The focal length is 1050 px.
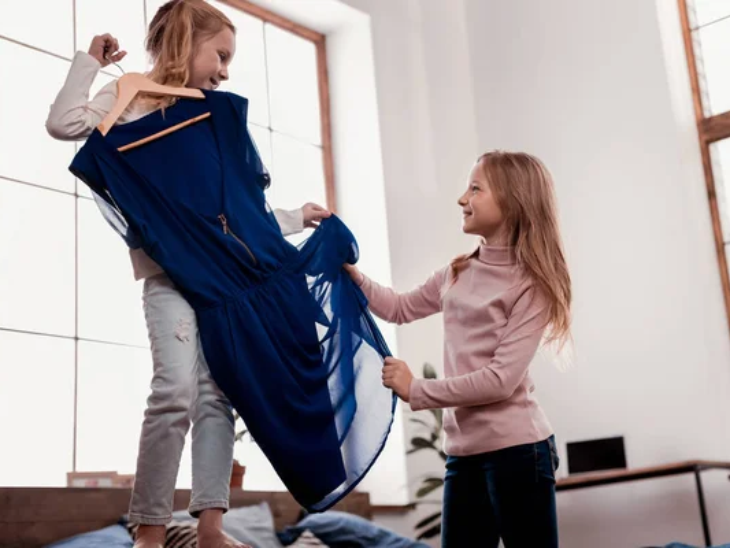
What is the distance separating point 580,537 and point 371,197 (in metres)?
2.01

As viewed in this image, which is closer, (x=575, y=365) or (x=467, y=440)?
(x=467, y=440)

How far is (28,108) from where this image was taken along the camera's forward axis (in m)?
4.31

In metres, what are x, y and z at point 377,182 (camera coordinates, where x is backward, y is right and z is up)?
(-5.52, 0.06, 0.48)

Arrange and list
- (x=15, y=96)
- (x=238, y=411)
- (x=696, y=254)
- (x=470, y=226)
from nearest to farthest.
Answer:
1. (x=238, y=411)
2. (x=470, y=226)
3. (x=15, y=96)
4. (x=696, y=254)

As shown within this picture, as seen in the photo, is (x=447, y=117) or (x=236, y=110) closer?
(x=236, y=110)

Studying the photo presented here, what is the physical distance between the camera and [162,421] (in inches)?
77.7

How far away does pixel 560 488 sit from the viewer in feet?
16.1

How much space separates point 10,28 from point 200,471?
2940 millimetres

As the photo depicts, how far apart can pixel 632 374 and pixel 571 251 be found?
747mm

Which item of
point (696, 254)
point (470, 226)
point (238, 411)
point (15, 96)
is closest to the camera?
point (238, 411)

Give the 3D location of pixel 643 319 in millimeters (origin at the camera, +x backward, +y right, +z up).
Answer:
(-5160, 1358, -224)

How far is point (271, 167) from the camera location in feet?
17.6

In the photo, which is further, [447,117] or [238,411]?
[447,117]

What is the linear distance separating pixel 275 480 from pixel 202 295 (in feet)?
9.98

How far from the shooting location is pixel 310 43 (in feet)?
19.1

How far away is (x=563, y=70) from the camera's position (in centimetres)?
572

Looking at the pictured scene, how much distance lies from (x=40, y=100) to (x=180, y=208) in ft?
8.28

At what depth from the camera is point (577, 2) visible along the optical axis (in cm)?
573

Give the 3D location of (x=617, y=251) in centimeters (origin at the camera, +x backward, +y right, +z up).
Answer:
(-532, 127, 11)

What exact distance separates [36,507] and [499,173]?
2003 mm

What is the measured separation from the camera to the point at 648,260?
5184mm

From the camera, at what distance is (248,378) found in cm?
203
